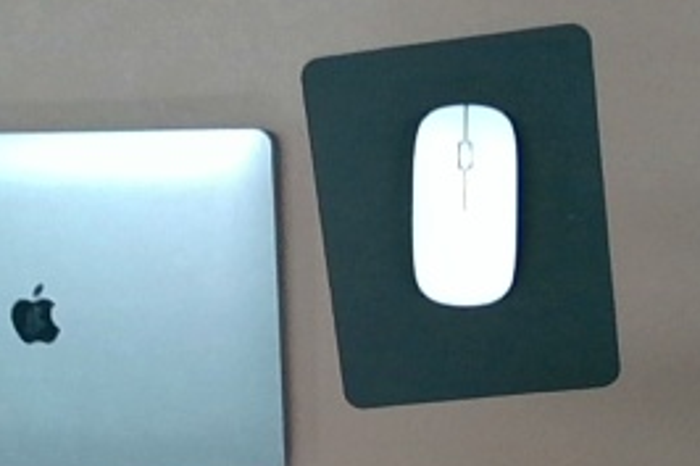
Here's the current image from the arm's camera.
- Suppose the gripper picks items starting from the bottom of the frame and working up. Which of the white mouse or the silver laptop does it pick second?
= the white mouse
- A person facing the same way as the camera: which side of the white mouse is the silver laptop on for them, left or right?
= left
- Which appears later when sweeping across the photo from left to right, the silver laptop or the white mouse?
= the white mouse
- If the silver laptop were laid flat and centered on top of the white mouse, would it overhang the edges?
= yes
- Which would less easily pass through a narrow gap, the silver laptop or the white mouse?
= the silver laptop
